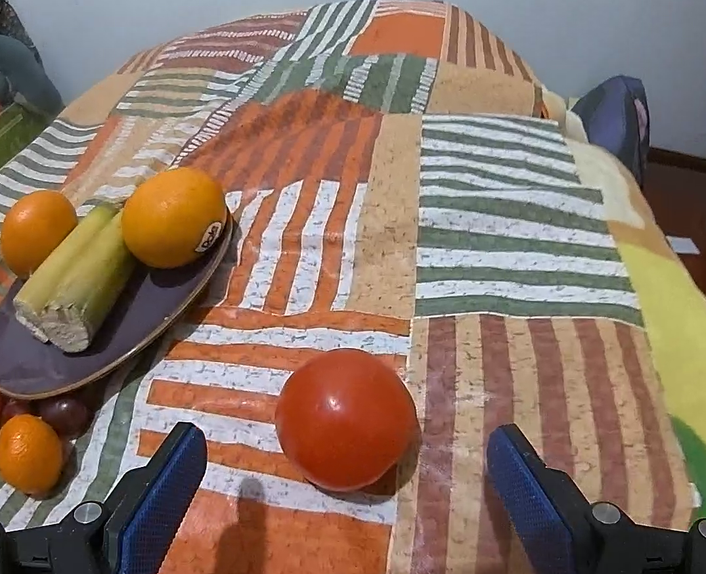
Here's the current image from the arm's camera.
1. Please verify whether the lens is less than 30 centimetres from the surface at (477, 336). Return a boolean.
true
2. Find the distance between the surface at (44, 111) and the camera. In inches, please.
45.7 inches
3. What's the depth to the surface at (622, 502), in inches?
4.4 inches
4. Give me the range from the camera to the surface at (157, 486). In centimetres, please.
7.6 centimetres
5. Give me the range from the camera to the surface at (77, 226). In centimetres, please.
24.1 centimetres
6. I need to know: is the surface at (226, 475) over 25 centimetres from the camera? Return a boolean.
false
